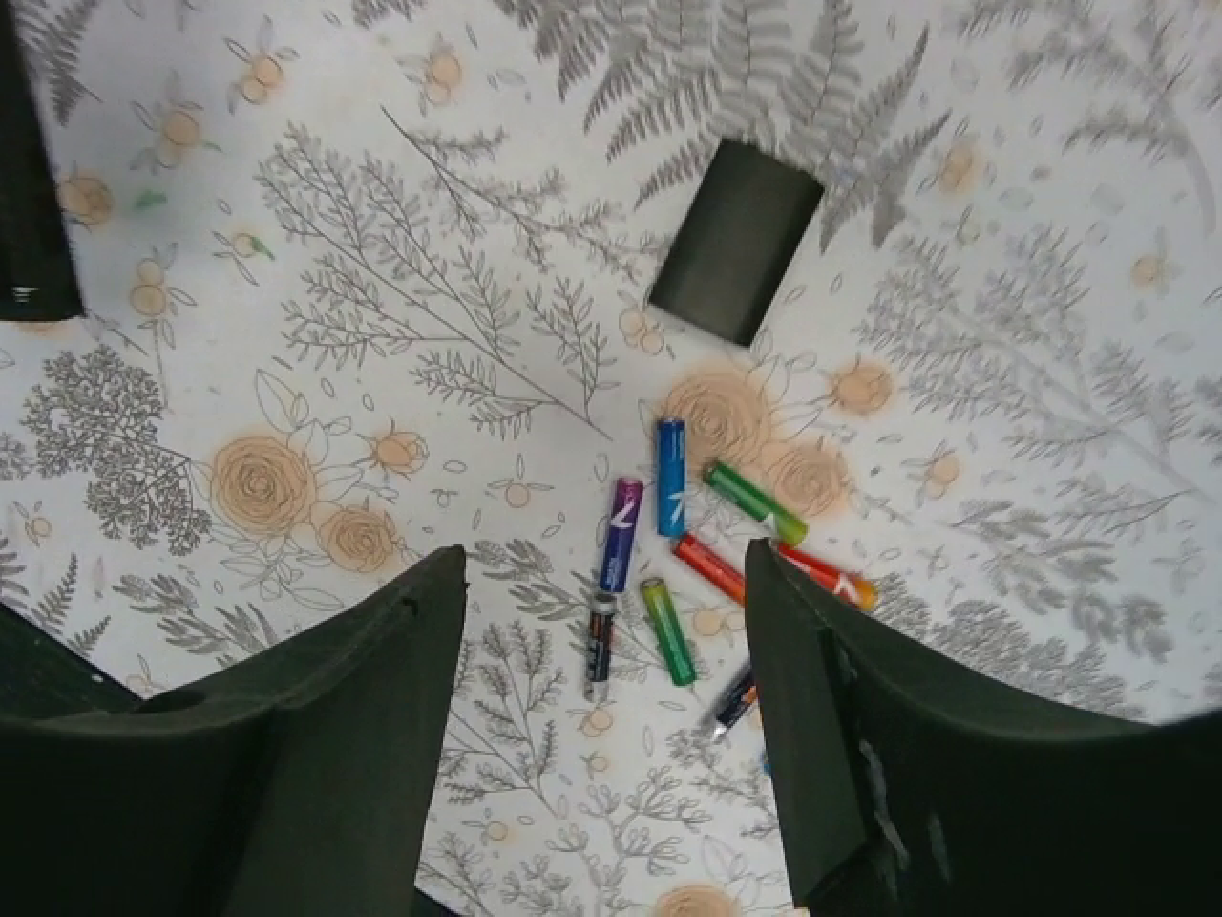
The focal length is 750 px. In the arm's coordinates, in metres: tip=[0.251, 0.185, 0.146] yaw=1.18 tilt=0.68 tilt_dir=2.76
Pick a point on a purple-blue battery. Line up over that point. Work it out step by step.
Purple-blue battery: at (617, 554)
Going straight down, the gripper lands at: (614, 450)
Gap right in the image ≈ 0.001 m
Gap up in the image ≈ -0.037 m
Image right, in the arm's axes = (cos(yaw), sin(yaw)) = (cos(1.18), sin(1.18)) = (0.381, 0.925)
Image up, in the arm's axes = (-sin(yaw), cos(yaw)) = (-0.925, 0.381)
Move = gap right · image right + gap up · image up = 0.001 · (0.381, 0.925) + (-0.037) · (-0.925, 0.381) = (0.035, -0.013) m
Goal = tip + move = (0.251, 0.185) + (0.035, -0.013) = (0.286, 0.172) m
Distance to move = √(0.035² + (-0.013)²) = 0.037 m
Already lined up (within 0.02 m)? 0.037 ≥ 0.02, so no
